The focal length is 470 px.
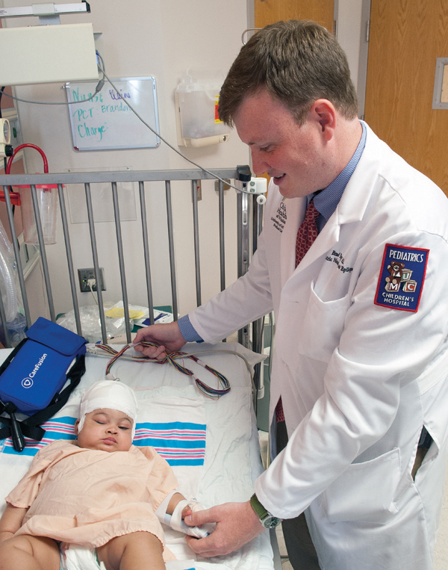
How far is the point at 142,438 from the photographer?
4.52ft

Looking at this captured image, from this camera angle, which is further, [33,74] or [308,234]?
[33,74]

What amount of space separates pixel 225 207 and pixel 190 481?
2.20m

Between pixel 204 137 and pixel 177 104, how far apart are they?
24cm

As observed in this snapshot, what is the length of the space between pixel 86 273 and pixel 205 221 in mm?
835

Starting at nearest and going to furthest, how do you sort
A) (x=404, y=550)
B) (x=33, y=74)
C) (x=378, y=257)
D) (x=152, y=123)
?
(x=378, y=257) < (x=404, y=550) < (x=33, y=74) < (x=152, y=123)

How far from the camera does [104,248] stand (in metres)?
2.84

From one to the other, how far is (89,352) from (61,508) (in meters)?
0.69

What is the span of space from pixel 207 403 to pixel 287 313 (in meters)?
0.51

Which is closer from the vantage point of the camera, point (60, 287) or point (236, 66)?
point (236, 66)

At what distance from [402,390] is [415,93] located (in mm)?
2414

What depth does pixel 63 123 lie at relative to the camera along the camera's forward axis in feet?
8.55

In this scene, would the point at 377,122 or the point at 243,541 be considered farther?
the point at 377,122

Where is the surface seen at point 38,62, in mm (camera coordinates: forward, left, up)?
(1579, 626, 751)

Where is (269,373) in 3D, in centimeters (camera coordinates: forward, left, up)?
(220, -21, -41)

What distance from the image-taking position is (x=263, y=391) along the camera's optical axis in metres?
2.04

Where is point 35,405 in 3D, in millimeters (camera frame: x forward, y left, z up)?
(1411, 568, -362)

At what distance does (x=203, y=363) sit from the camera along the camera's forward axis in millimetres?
1637

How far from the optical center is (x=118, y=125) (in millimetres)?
2650

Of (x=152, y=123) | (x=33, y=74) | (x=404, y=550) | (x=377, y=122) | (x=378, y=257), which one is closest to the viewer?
(x=378, y=257)

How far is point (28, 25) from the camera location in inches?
95.2

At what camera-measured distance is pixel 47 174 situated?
5.42ft

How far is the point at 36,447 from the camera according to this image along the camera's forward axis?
1348 mm
